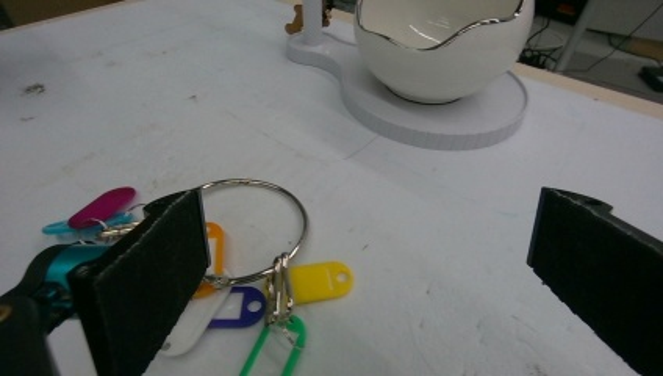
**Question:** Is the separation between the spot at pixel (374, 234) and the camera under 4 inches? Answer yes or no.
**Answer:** no

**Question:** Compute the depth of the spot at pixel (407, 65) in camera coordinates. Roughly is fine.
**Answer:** 10 inches

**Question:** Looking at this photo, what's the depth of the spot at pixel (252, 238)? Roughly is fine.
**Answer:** 8 inches

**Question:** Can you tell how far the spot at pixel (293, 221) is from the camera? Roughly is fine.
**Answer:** 8 inches

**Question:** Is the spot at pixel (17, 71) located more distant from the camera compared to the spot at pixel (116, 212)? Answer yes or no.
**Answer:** yes

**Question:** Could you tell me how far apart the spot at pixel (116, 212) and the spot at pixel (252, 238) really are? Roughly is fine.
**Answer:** 3 inches

